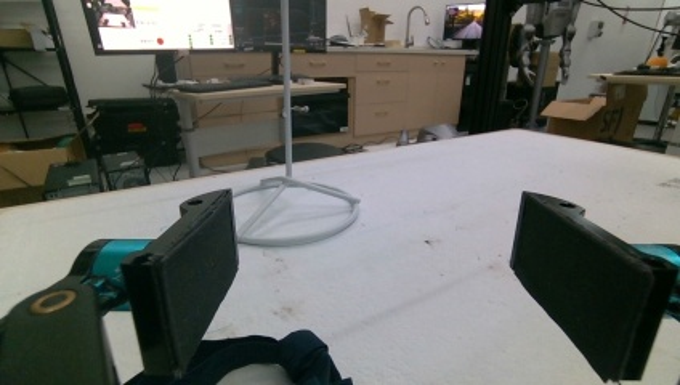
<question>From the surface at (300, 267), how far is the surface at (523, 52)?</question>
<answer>Around 382.5 centimetres.</answer>
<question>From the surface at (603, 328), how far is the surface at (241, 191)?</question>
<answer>Around 33.7 centimetres.</answer>
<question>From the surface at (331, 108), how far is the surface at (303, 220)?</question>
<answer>Around 294.3 centimetres.</answer>
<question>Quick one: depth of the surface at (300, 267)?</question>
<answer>Around 24.2 centimetres.</answer>
